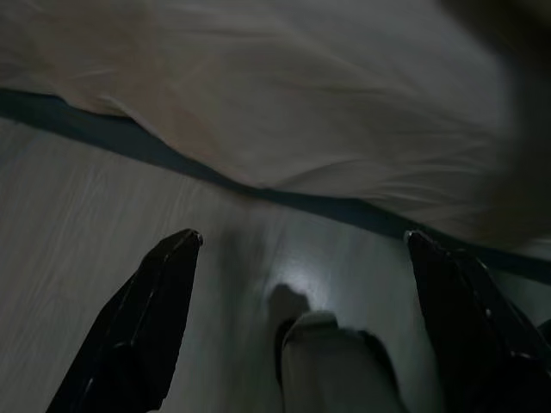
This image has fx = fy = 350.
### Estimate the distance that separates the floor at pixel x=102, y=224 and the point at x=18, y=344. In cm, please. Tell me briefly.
Roughly 24.0 centimetres in a straight line.

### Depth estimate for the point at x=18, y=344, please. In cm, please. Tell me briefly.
About 59.3 centimetres from the camera.

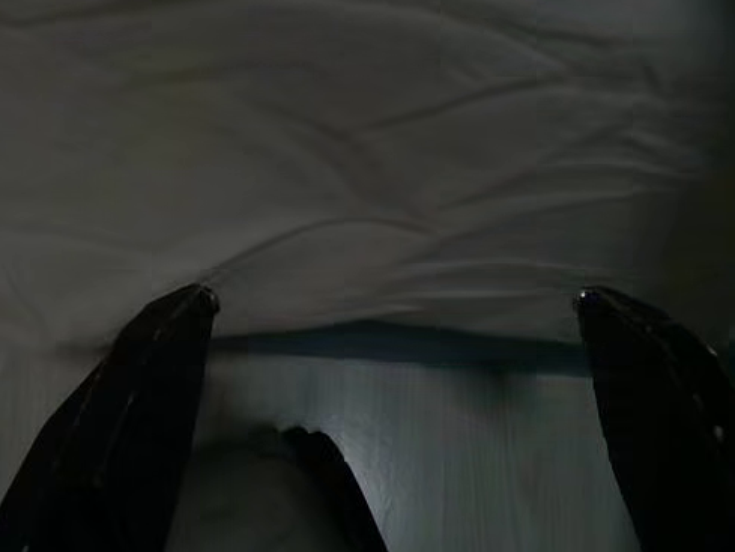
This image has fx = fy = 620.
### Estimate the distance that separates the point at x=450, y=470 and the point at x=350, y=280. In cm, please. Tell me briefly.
Roughly 31.6 centimetres in a straight line.

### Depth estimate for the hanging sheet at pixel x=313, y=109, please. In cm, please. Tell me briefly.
About 17.1 centimetres from the camera.

